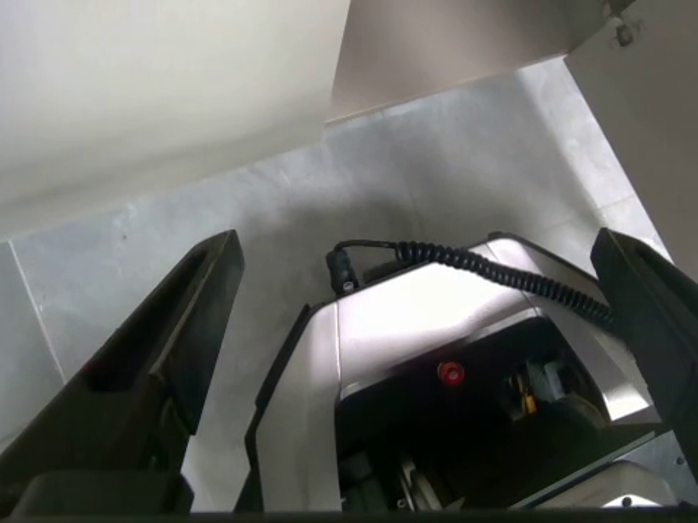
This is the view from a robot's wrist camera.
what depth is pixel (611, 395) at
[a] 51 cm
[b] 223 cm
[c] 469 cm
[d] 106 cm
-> [a] 51 cm
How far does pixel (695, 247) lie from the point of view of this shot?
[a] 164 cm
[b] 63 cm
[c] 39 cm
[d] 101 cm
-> [b] 63 cm
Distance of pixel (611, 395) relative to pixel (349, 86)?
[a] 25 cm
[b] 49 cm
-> [b] 49 cm
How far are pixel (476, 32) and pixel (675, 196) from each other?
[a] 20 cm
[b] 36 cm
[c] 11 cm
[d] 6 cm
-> [b] 36 cm
